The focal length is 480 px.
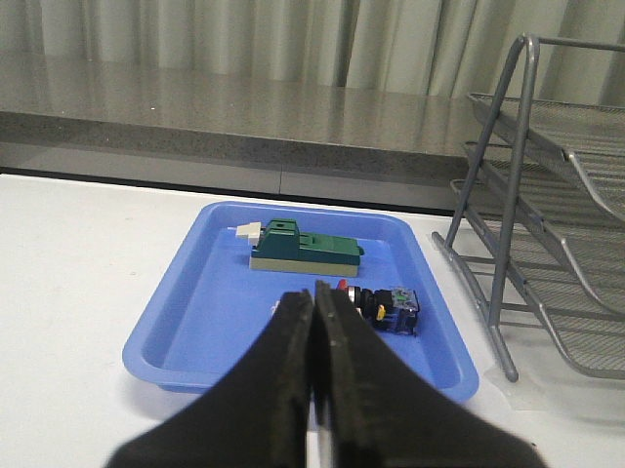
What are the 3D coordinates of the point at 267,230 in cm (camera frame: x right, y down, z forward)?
(-5.0, 2.0, 52.1)

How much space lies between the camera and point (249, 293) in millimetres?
482

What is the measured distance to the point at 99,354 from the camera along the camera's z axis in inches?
15.19

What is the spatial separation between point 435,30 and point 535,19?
25.6 cm

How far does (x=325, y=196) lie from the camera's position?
2.418 ft

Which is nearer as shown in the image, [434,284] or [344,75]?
[434,284]

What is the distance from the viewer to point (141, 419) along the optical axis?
33.1 centimetres

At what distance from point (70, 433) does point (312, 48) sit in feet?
3.658

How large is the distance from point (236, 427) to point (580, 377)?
1.461 feet

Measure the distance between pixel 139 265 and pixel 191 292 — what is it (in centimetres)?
8.9

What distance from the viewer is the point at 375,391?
7.0cm

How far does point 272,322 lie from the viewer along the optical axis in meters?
0.101

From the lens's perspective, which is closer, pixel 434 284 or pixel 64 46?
pixel 434 284

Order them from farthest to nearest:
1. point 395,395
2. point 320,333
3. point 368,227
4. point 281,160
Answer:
1. point 281,160
2. point 368,227
3. point 320,333
4. point 395,395

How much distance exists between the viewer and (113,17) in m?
1.222

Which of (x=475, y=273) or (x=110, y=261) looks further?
(x=475, y=273)

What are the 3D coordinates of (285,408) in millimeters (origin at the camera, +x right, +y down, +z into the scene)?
(-4, 27, 68)

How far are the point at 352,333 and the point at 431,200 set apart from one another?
668 mm

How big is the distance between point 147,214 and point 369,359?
603 millimetres

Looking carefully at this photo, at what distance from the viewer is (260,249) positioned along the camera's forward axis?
1.695 feet

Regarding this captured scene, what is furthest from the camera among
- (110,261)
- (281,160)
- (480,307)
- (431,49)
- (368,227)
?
(431,49)

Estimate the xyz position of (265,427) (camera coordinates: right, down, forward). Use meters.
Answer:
(-0.006, 0.028, 0.062)

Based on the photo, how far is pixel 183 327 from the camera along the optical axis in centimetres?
42.0
